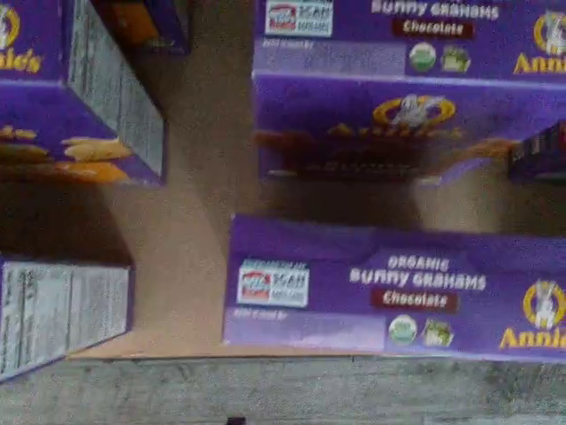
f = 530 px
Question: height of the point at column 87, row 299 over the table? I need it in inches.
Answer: 4.0

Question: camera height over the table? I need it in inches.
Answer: 15.4

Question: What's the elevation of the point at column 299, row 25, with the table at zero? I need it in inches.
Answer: 7.9

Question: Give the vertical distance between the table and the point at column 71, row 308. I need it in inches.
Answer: 4.9

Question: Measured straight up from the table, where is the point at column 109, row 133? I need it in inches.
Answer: 5.3

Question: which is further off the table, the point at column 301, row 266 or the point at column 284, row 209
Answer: point at column 301, row 266

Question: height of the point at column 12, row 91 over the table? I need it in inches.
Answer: 7.4

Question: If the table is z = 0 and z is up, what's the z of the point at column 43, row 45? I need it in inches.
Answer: 7.8

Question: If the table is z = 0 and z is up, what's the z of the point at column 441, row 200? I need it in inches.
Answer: 0.0

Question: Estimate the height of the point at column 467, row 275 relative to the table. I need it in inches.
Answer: 8.1

